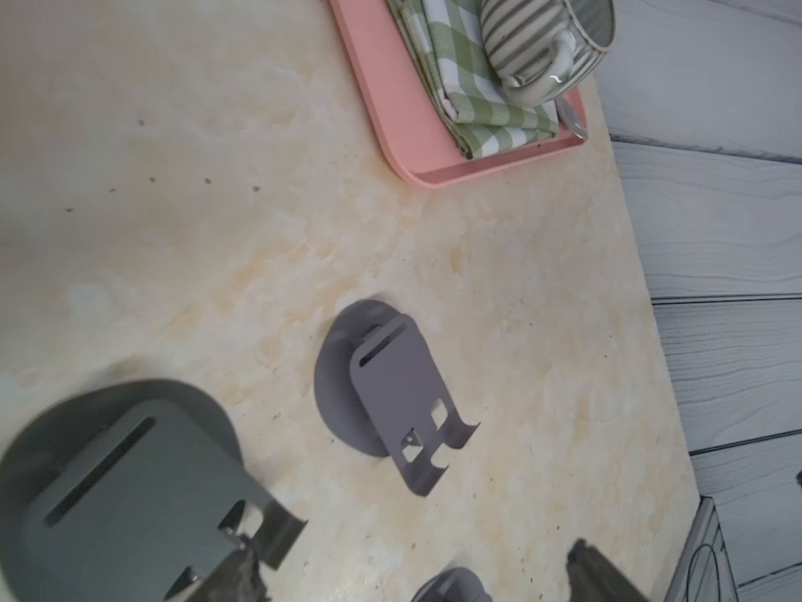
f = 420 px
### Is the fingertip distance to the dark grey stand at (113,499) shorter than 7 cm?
No.

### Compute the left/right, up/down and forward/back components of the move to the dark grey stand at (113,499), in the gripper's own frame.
10.5 cm to the left / 3.3 cm down / 4.6 cm forward.

